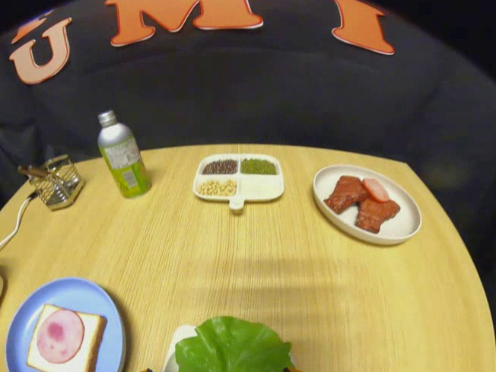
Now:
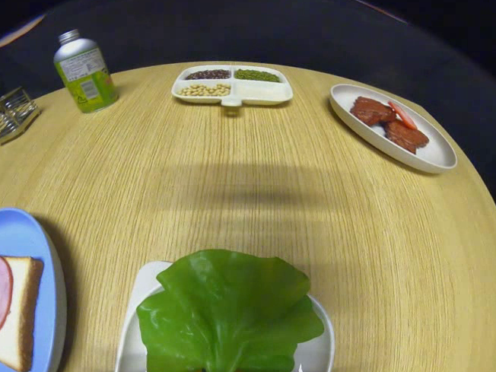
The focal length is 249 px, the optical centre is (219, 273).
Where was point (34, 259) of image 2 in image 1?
[101, 317]
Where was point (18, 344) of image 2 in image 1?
[85, 371]
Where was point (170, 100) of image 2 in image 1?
[192, 196]
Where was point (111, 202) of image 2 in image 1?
[155, 282]
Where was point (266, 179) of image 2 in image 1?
[258, 269]
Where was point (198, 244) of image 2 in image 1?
[213, 314]
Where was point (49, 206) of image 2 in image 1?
[108, 279]
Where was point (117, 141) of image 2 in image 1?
[155, 233]
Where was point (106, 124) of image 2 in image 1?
[145, 214]
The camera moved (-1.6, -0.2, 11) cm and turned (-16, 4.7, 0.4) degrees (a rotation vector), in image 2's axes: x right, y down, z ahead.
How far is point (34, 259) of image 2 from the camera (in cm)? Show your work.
Same point in image 1: (101, 317)
Lens distortion: too large to triangulate
Depth by eye ≈ 17.1 cm
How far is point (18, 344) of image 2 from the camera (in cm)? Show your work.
Same point in image 1: (85, 371)
Lens distortion: too large to triangulate
Depth by eye ≈ 14.6 cm
